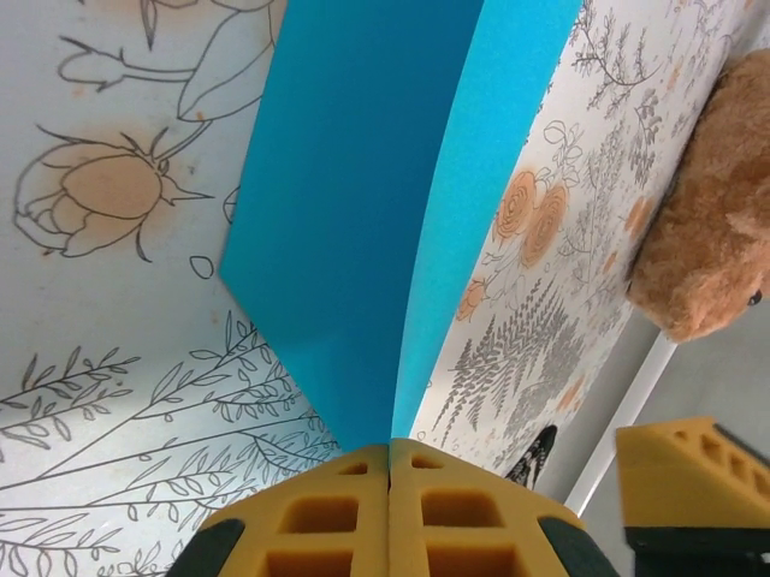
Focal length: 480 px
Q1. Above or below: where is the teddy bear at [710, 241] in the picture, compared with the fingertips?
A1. above

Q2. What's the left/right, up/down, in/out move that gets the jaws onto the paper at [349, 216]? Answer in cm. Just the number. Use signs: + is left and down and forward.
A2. (+0.7, -4.9, +0.4)

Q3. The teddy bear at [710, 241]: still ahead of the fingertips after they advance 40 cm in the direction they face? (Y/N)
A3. N

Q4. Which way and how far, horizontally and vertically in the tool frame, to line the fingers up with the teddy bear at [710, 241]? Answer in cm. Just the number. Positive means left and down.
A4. (-25.6, +5.3)

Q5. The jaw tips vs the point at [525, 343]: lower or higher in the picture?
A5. lower

